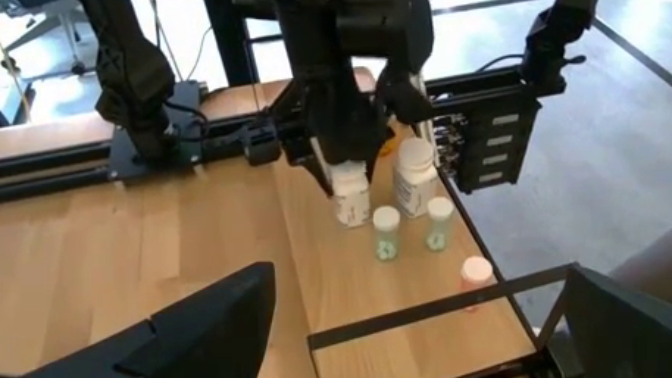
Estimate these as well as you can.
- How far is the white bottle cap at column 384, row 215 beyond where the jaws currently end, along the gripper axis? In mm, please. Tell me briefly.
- The white bottle cap at column 384, row 215: 344 mm.
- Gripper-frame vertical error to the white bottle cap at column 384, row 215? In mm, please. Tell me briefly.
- Move 114 mm down.
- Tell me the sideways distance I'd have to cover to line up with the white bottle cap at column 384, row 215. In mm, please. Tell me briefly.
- 5 mm to the left, approximately.
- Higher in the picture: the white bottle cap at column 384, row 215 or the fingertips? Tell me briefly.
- In the picture, the white bottle cap at column 384, row 215 appears higher than the fingertips.
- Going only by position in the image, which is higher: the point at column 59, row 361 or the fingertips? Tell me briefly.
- The fingertips are higher in the image.
